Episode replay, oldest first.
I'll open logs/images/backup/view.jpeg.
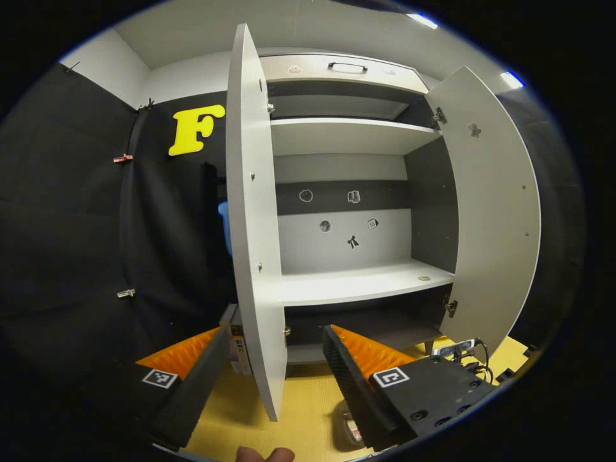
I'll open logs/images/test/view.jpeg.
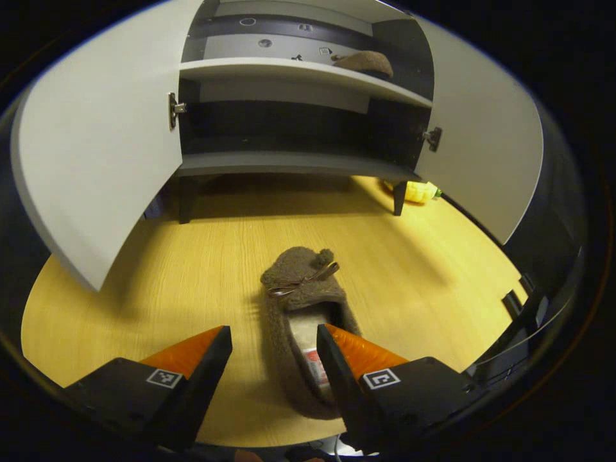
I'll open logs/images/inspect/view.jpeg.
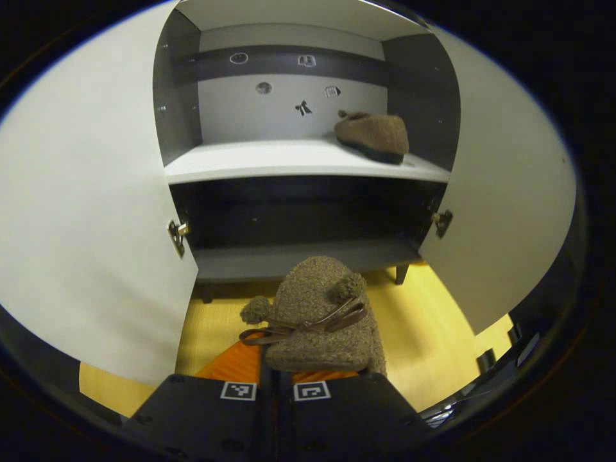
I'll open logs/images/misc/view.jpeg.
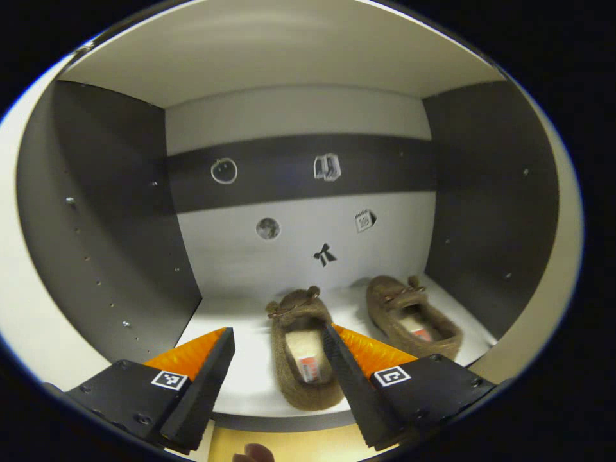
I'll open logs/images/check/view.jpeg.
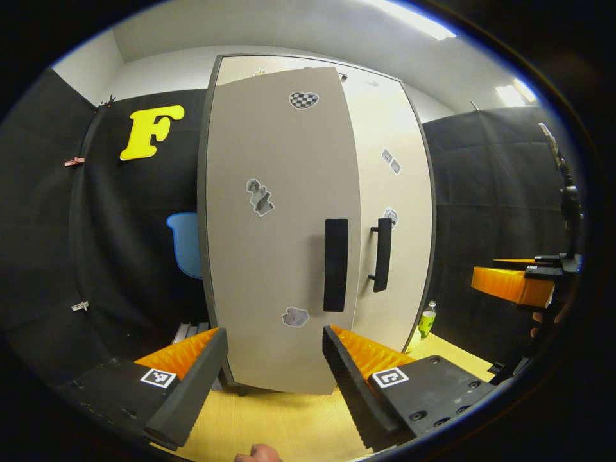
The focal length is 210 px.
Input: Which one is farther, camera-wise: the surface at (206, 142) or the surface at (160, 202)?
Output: the surface at (160, 202)
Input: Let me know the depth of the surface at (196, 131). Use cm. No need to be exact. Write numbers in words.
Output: seventy-seven centimetres
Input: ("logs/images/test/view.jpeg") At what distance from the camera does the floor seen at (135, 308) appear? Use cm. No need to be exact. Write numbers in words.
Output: twenty centimetres
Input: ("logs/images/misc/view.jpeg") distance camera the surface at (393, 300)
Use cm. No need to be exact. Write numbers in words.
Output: twenty-five centimetres
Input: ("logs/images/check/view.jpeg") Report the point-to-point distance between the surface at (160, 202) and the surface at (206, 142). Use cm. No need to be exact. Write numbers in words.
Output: fifty-eight centimetres
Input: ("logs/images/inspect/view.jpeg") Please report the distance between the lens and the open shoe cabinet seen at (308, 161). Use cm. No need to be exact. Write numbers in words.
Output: twenty-seven centimetres
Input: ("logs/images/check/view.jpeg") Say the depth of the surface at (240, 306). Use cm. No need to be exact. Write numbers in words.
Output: thirty-six centimetres
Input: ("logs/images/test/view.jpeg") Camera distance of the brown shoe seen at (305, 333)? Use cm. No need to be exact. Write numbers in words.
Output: twenty-two centimetres
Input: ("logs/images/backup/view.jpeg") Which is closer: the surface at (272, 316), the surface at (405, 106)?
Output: the surface at (272, 316)
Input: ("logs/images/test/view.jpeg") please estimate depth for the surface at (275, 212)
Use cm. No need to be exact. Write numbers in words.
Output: forty-three centimetres
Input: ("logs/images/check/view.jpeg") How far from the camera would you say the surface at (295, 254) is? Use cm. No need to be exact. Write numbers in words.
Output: thirty-two centimetres
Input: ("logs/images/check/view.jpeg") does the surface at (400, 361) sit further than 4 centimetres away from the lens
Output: yes
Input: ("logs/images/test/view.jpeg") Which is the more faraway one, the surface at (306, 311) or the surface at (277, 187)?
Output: the surface at (277, 187)
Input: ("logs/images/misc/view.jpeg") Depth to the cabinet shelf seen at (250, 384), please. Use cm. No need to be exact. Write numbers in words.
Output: eighteen centimetres
